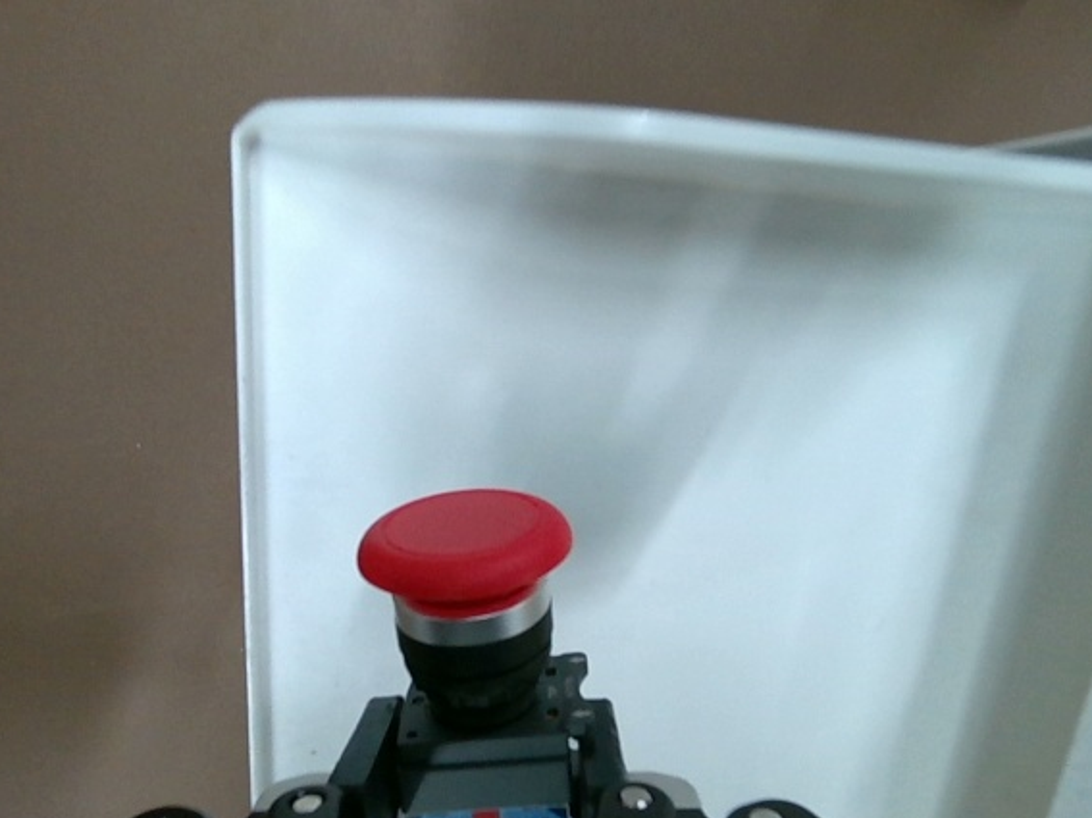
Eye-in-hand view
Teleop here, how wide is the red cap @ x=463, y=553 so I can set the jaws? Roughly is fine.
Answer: 0.04 m.
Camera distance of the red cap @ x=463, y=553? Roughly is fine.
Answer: 0.13 m.
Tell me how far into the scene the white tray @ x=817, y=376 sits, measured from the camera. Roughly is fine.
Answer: 0.21 m.
